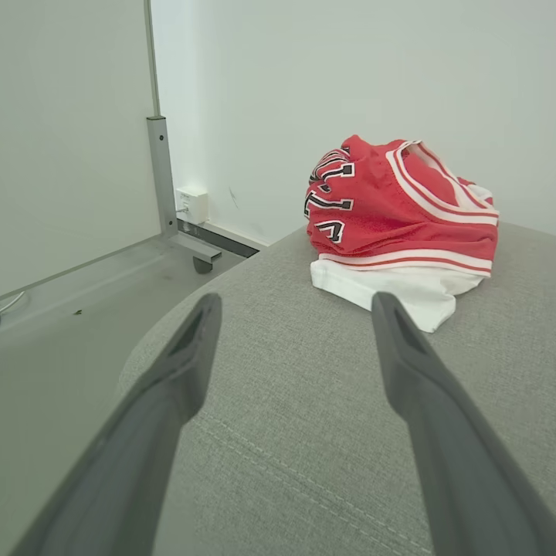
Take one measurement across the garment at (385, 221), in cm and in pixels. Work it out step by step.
Physical span ≈ 18.0 cm
Opposite edges: (307, 191), (491, 263)
Span in pixels = sqrt((491 - 307)^2 + (263 - 191)^2) = 198 px
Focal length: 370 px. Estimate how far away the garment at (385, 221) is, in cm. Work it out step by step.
Depth = focal length * physical span / span in pixels = 370 * 18.0 / 198 = 33.6 cm
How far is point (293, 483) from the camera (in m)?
0.21
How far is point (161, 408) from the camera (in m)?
0.07
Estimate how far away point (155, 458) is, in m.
0.07
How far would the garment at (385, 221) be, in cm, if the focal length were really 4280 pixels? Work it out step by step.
Depth = focal length * physical span / span in pixels = 4280 * 18.0 / 198 = 389.1 cm
